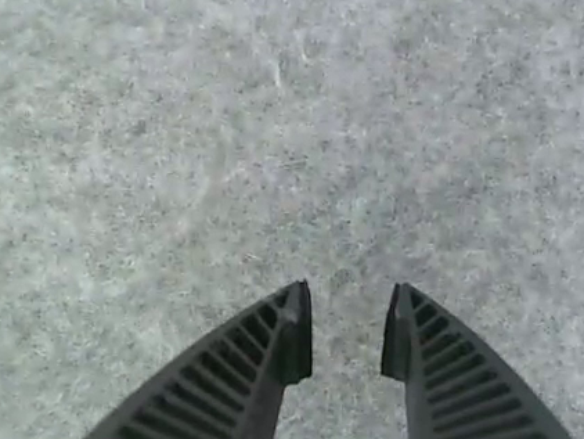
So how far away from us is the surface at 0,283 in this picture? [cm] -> 18.6 centimeters
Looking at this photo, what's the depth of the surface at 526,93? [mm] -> 189 millimeters
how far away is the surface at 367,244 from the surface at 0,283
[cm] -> 10.5 centimeters
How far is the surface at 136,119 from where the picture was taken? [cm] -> 19.6 centimeters
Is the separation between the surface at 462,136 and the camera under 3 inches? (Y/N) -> N
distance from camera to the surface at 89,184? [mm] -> 192 millimeters
